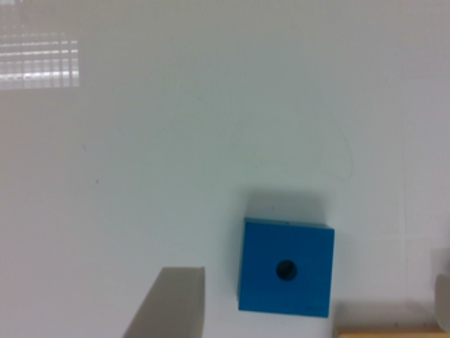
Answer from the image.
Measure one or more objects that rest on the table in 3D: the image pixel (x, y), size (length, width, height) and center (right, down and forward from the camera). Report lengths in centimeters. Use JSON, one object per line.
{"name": "blue cube", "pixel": [286, 266], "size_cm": [7.2, 7.1, 2.5], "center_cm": [4.9, 7.8, 35.4]}

